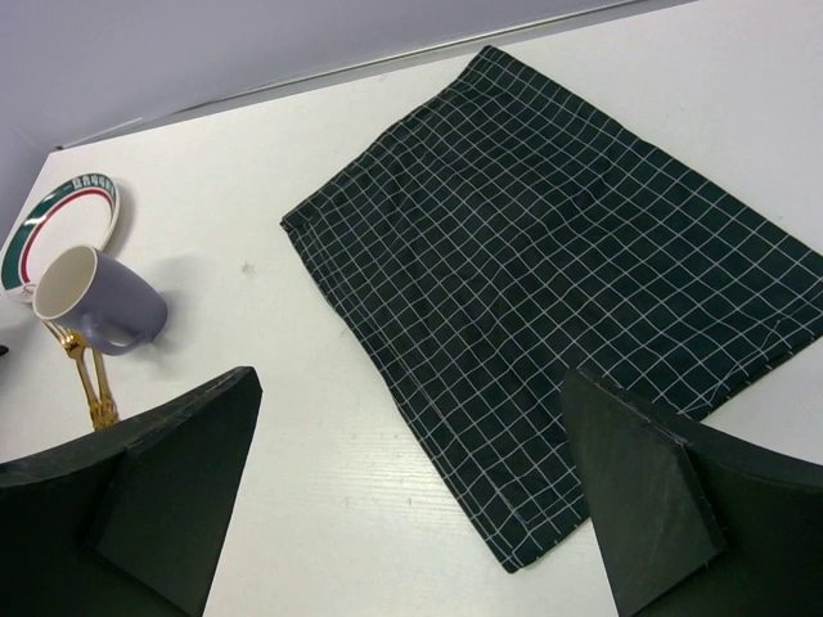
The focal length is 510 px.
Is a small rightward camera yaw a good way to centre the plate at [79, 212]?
no

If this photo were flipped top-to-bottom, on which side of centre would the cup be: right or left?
left

